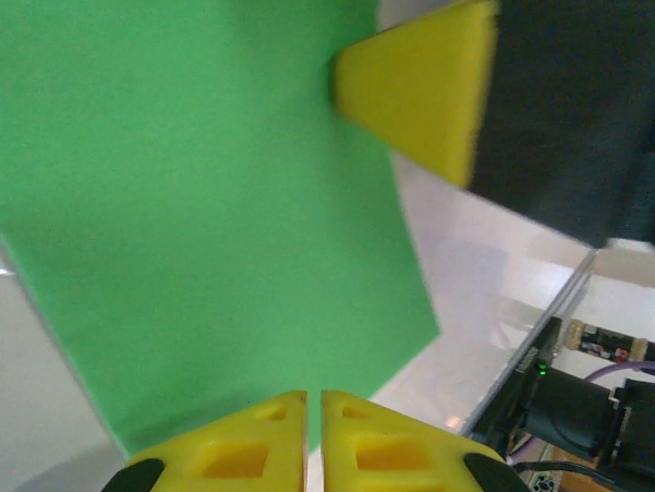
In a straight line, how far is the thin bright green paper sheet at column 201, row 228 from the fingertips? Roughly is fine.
5 centimetres.
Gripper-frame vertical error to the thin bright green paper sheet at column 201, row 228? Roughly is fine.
Up: 4 centimetres.
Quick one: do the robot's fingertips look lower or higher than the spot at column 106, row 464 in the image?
Higher.
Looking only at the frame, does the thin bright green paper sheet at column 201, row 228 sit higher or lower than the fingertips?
Higher.
